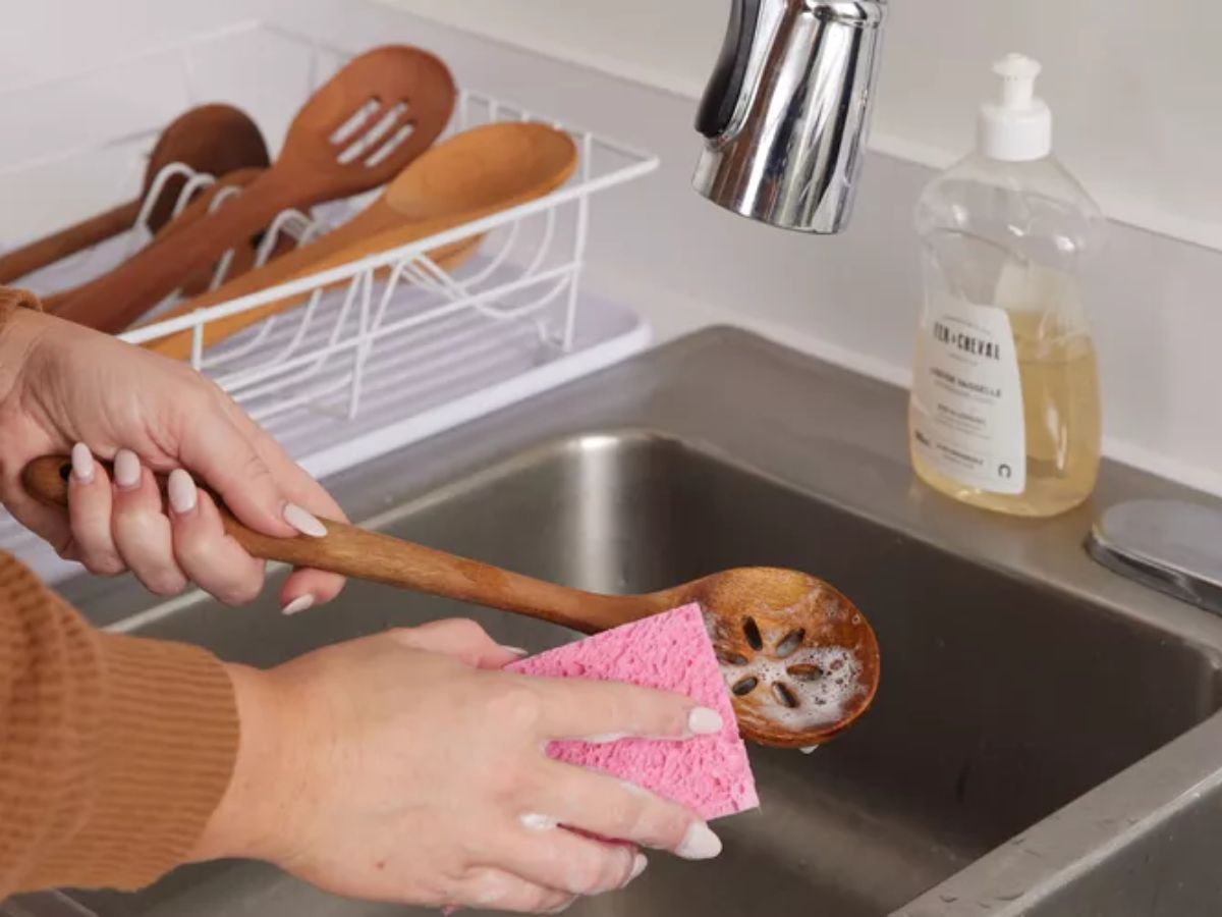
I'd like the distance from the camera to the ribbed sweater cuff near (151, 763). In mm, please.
~883 millimeters.
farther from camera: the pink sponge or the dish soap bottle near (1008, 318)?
The dish soap bottle.
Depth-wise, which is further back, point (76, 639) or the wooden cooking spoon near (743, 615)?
The wooden cooking spoon near (743, 615).
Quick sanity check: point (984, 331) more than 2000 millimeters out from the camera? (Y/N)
N.
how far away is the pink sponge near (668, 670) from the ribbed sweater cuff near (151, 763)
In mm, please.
~217 millimeters.
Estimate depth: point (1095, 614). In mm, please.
~1164 millimeters.
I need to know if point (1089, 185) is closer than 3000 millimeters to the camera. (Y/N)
Y.
